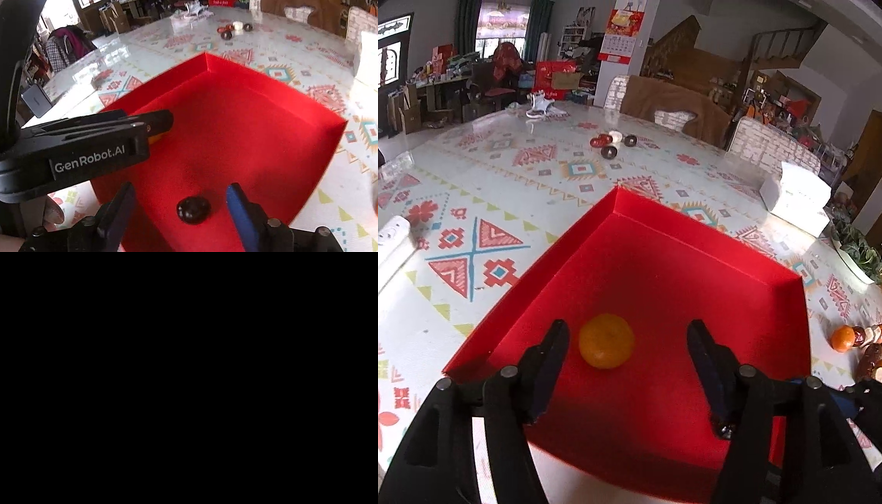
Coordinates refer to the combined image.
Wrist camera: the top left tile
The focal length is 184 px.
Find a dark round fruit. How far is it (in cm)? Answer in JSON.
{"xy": [193, 209], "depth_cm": 12.8}
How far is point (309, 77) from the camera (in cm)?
23.7
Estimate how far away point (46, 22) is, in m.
2.97
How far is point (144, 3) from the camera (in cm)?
307.1
